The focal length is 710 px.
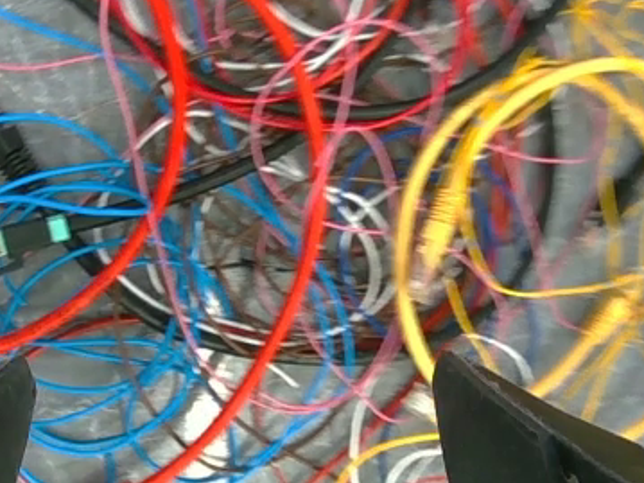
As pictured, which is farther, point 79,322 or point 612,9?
point 612,9

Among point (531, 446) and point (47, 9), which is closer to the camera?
point (531, 446)

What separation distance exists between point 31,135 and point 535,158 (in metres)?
0.204

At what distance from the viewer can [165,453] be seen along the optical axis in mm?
262

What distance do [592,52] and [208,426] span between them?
0.788ft

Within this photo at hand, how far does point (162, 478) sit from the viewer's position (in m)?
0.248

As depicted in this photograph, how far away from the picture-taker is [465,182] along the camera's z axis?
282 millimetres

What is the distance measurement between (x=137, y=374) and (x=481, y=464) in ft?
0.527

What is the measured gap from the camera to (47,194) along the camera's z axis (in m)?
0.234

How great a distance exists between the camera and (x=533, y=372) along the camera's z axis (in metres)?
0.332

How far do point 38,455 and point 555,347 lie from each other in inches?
9.17

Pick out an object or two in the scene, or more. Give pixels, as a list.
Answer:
- cables (176, 160)

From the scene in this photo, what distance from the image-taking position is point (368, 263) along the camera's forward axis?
0.936 ft

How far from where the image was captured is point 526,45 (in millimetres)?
296

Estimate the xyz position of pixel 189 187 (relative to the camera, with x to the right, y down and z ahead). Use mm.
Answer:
(-47, -19, 246)

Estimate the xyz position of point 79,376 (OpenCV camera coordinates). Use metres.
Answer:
(-0.089, 0.049, 0.247)

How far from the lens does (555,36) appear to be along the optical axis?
0.328 metres

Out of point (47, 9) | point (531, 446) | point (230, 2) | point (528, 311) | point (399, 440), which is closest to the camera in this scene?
point (531, 446)
